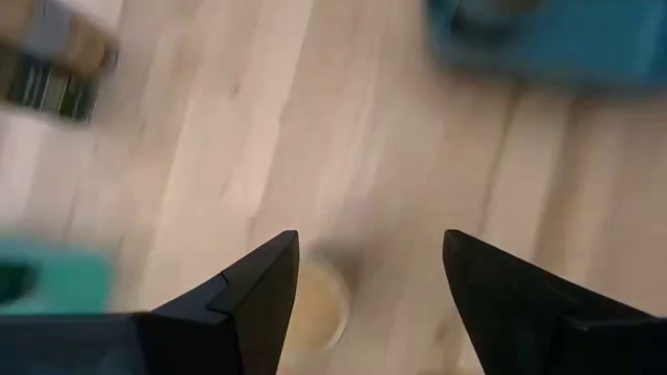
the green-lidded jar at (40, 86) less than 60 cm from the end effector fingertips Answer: yep
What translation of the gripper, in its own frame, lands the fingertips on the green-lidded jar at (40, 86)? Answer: 25.4 cm left / 4.2 cm up / 19.0 cm forward
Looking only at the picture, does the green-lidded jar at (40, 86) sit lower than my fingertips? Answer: nope
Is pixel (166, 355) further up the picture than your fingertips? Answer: nope
